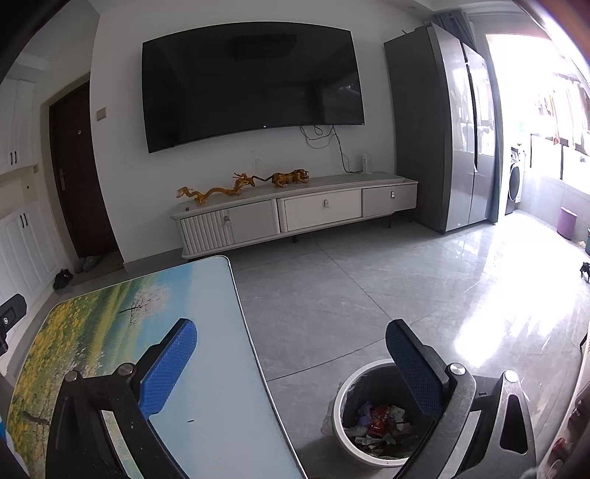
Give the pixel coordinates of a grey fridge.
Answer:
(442,129)

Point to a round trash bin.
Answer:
(369,412)

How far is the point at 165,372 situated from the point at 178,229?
1.33m

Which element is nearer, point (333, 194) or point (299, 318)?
point (299, 318)

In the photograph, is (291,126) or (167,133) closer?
(167,133)

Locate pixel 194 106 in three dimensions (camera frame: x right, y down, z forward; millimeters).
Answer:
(-620, -964, 1120)

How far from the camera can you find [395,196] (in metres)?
1.60

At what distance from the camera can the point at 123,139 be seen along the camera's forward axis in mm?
1093

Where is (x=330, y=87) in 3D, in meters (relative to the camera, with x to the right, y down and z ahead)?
(0.293, -1.250, 1.309)

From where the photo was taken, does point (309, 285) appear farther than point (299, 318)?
Yes

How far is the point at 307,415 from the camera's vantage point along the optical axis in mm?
571

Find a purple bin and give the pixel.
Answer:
[567,222]

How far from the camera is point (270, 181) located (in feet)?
5.01

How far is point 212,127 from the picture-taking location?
1230 mm

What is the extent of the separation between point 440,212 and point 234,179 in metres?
1.59

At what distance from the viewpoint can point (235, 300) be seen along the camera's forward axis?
374mm

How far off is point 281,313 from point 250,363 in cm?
75.6

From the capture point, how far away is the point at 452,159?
122.8 cm

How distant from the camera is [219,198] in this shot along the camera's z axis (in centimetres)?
135.0

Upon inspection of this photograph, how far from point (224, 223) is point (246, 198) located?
0.20 metres
